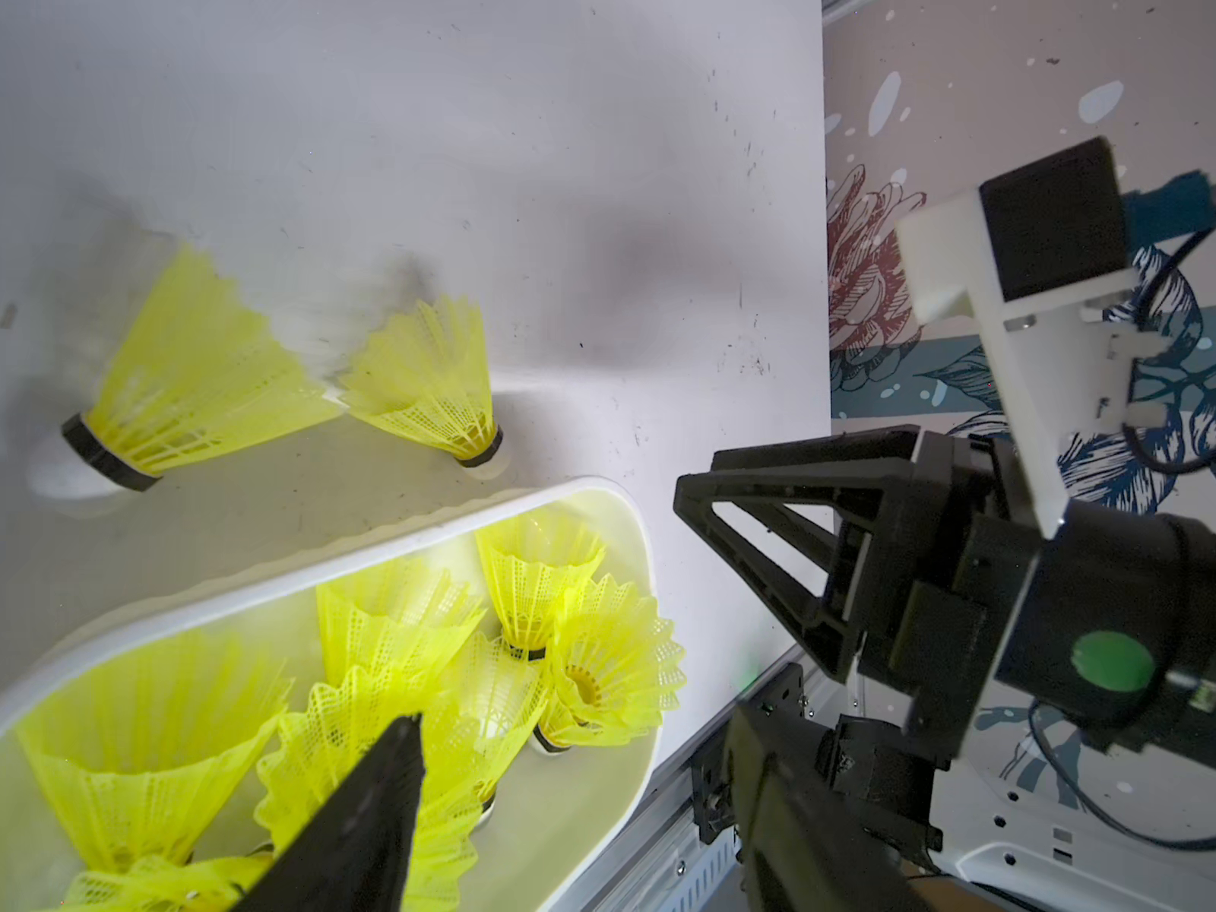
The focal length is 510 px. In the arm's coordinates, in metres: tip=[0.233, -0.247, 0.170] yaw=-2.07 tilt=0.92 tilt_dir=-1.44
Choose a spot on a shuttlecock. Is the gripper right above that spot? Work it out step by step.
Shuttlecock: pixel (121, 790)
Where the gripper would land: (343, 613)
Error right in the picture ~ -0.057 m
Error up in the picture ~ -0.028 m
Picture right, in the arm's axes = (cos(yaw), sin(yaw)) = (cos(-2.07), sin(-2.07)) = (-0.479, -0.878)
Picture up, in the arm's axes = (-sin(yaw), cos(yaw)) = (0.878, -0.479)
Move = error right * picture right + error up * picture up = -0.057 * (-0.479, -0.878) + (-0.028) * (0.878, -0.479) = (0.003, 0.063) m
Target = tip + move = (0.233, -0.247) + (0.003, 0.063) = (0.236, -0.184) m
Length of the move = sqrt(0.003**2 + 0.063**2) = 0.063 m
Lined up (within 0.02 m)? 0.063 >= 0.02, so no
